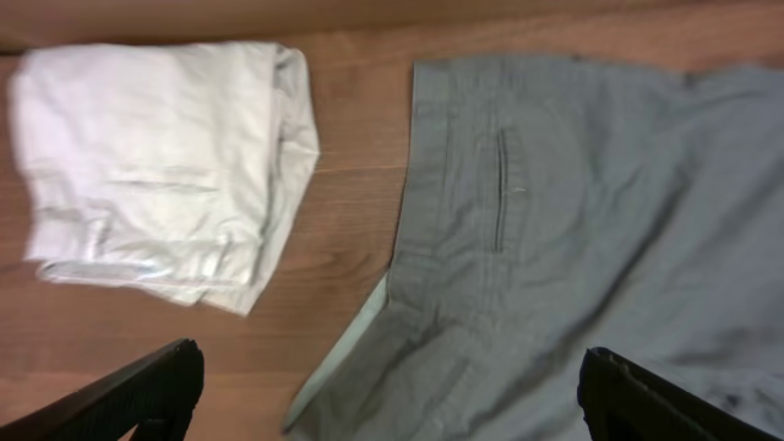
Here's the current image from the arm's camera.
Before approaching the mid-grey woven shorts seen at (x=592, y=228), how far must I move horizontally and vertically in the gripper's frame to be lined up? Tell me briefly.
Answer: You'd move 201 millimetres to the right and 110 millimetres down.
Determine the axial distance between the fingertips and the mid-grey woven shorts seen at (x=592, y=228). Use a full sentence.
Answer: Projected onto the approach axis, the distance from the fingertips to the mid-grey woven shorts comes to 286 millimetres.
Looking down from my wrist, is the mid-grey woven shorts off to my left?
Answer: No
